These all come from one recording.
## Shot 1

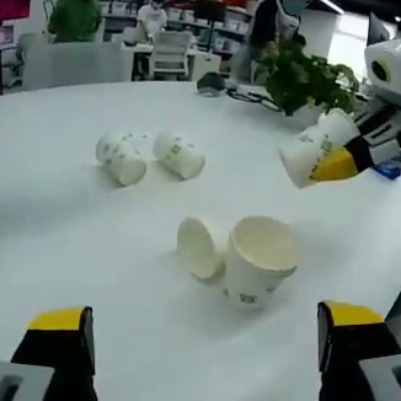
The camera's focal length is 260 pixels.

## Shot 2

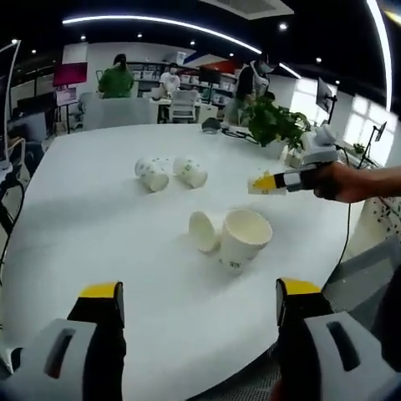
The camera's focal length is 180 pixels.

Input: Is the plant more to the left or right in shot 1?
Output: Right
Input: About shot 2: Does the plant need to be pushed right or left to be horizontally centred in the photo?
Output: Left
